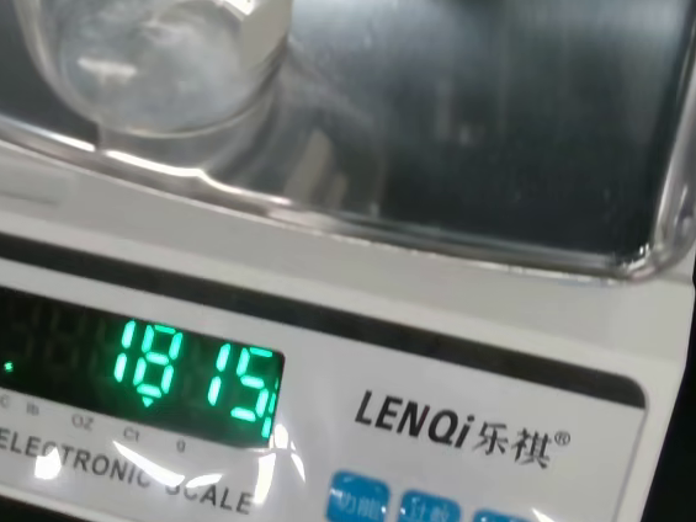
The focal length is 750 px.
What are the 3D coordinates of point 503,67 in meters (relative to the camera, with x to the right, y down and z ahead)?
(0.033, -0.041, 0.159)

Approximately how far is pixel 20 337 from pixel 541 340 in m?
0.120

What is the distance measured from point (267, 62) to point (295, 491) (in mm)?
97

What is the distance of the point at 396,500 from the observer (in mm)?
168

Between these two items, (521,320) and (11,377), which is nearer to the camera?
(521,320)

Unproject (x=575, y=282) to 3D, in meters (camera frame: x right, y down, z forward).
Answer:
(0.048, 0.005, 0.158)

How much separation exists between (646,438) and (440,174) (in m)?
0.069

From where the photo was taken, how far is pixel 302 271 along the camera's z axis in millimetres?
165

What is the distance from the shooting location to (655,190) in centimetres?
14.6

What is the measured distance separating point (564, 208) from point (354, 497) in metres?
0.080

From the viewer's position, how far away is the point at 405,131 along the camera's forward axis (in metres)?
0.156

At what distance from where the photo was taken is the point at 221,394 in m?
0.173

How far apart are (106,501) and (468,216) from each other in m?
0.111

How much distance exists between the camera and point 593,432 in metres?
0.157

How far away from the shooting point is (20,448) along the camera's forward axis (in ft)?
0.610

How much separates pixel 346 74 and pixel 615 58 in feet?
0.184

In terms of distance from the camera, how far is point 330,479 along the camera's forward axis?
0.561ft

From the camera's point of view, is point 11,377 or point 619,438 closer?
point 619,438

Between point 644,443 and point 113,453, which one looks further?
point 113,453

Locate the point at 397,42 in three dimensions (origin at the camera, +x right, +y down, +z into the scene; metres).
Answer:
(0.011, -0.047, 0.162)

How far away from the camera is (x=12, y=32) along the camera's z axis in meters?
0.169
